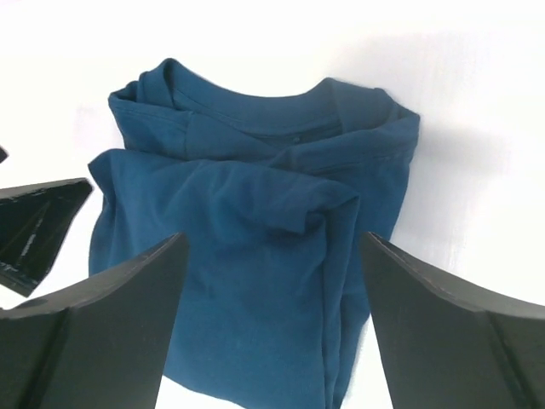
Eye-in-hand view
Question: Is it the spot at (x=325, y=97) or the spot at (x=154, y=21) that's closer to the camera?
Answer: The spot at (x=325, y=97).

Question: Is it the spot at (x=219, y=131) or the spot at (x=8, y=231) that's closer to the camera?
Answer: The spot at (x=8, y=231).

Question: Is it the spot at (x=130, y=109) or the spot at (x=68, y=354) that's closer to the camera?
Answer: The spot at (x=68, y=354).

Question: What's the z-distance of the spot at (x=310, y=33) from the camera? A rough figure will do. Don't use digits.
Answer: Twenty-one centimetres.

